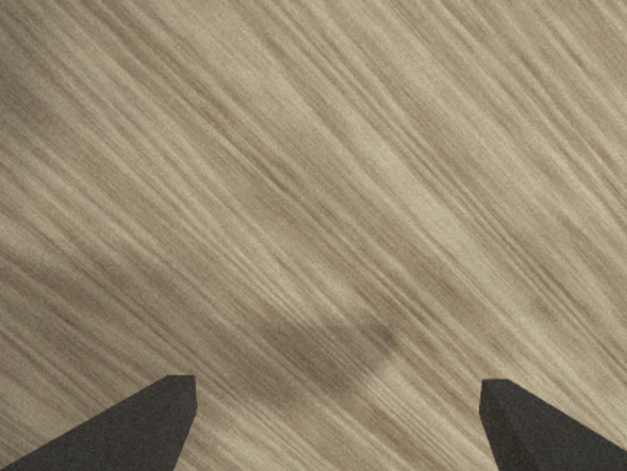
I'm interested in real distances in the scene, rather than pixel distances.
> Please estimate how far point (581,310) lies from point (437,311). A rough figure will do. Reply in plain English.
Measured point to point, point (581,310) and point (437,311) are 0.04 m apart.
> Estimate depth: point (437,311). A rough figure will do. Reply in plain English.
The distance between the camera and point (437,311) comes out to 0.14 m.
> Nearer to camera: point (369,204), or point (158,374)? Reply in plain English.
Weighing point (369,204) against point (158,374) for camera distance, the nearer is point (369,204).
